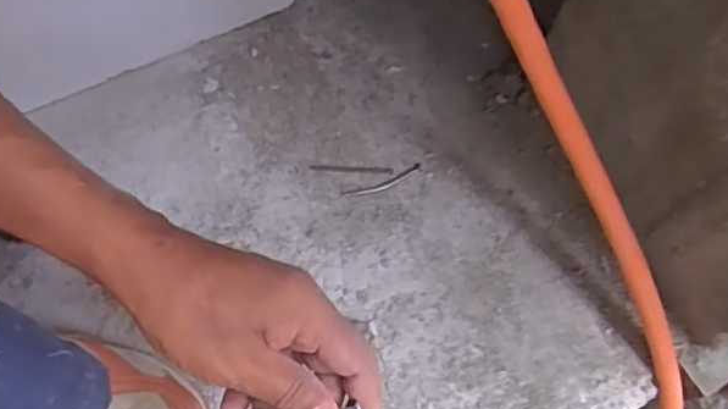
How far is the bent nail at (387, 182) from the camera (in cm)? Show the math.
Opposite edges: (343, 196), (422, 165)
Real size ~ 7.8 cm
Size in pixels = sqrt((422 - 343)**2 + (196 - 165)**2) = 85 px
Focal length ~ 680 px
Depth = focal length * real size / size in pixels = 680 * 7.8 / 85 = 62.4 cm
